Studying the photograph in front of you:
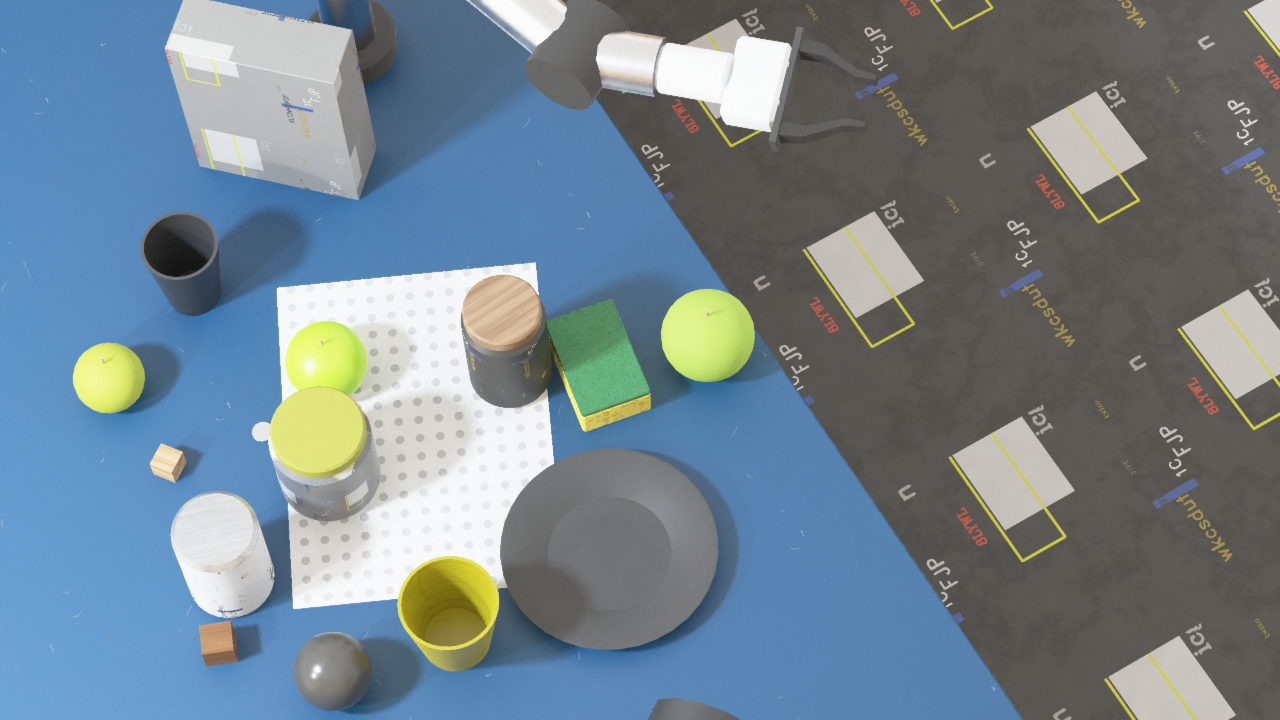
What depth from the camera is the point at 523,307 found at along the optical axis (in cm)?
284.3

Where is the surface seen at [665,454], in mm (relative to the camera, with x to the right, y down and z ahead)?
(22, 83, 2917)

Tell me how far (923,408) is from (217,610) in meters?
1.030

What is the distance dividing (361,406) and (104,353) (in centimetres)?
23.0

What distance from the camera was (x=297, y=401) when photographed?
2.836m

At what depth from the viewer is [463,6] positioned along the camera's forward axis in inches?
123.25

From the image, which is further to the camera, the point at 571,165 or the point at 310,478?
the point at 571,165

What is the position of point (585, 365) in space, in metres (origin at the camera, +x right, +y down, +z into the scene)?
(-0.048, 0.005, 2.917)

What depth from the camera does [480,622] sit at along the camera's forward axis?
284.7 centimetres

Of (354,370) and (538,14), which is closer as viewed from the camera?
(538,14)

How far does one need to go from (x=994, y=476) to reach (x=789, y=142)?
96.5 cm

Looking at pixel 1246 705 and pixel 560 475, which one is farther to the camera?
pixel 1246 705

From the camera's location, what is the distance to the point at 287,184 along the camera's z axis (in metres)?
3.048

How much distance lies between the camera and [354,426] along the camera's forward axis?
9.265 feet

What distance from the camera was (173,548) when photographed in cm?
277.6

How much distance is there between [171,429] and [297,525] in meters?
0.150

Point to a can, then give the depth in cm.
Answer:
(222, 554), 276.7 cm

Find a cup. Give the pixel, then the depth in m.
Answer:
(450, 611), 2.852 m

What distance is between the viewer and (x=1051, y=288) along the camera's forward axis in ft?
12.036
